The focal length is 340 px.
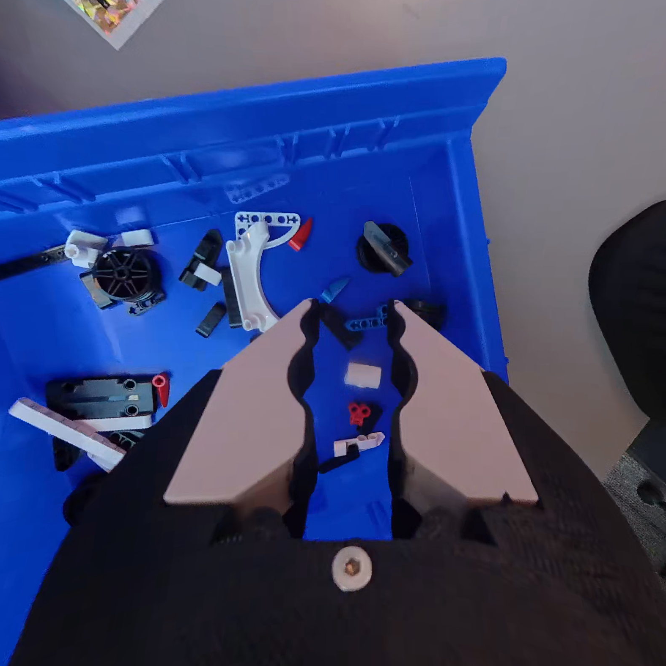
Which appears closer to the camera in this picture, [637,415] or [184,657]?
[184,657]

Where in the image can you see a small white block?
(362, 374)

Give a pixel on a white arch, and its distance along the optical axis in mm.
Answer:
(247, 281), 218 mm

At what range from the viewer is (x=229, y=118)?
0.127 metres

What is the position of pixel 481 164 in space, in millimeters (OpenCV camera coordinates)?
(107, -121, 239)

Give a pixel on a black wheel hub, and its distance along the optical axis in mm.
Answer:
(126, 272), 197 mm

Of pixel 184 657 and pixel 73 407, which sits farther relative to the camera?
pixel 73 407

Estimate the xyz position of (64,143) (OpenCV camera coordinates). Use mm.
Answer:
(-89, -63, 121)

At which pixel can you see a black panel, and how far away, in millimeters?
[100,398], 212 millimeters

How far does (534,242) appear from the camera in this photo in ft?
0.829

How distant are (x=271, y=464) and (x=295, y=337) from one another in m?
0.046

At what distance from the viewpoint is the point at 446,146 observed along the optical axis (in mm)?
185

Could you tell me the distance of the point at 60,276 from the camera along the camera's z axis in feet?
0.683

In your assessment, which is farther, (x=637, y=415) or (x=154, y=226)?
(x=637, y=415)

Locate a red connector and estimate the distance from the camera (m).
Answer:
[359,413], 0.239 m

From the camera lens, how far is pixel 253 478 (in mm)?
67

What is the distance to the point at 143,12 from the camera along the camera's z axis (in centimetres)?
19.9

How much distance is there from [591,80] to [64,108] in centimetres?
34.9

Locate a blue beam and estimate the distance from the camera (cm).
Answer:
(368, 322), 22.9 cm

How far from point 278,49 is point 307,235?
0.112m

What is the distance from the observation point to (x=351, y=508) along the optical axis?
20.3 centimetres

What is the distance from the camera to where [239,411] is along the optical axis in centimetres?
8.3

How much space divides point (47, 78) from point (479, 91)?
0.747 feet
